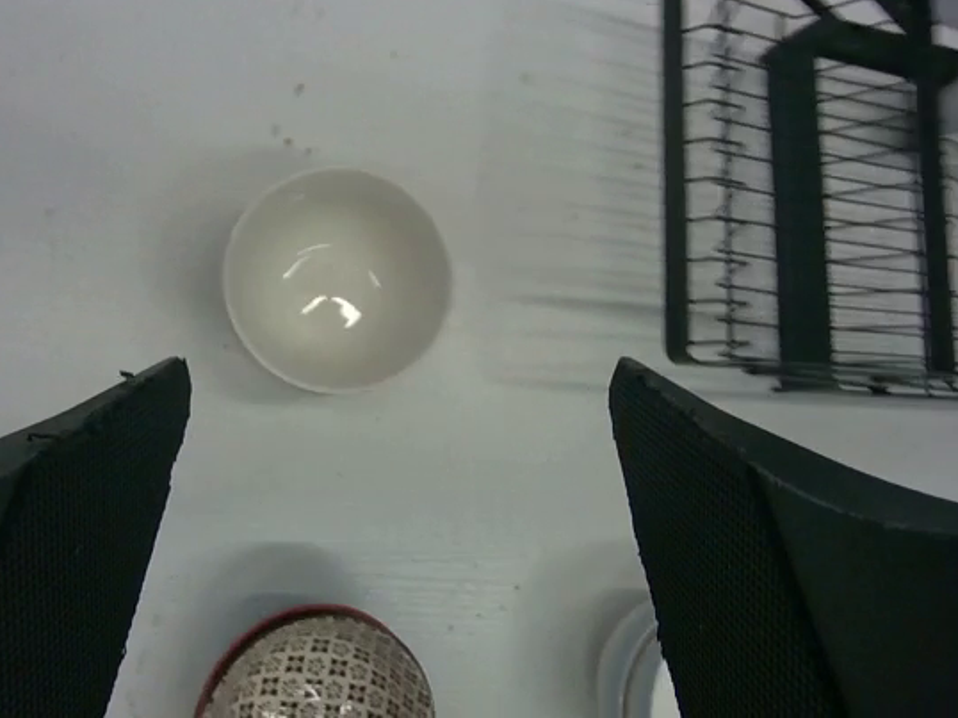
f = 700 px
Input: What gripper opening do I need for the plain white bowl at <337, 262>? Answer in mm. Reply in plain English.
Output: From the image, the width of the plain white bowl at <337, 262> is estimated at 118 mm.
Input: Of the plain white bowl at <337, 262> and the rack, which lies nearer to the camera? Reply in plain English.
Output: Of the plain white bowl at <337, 262> and the rack, the shallower in depth is the plain white bowl.
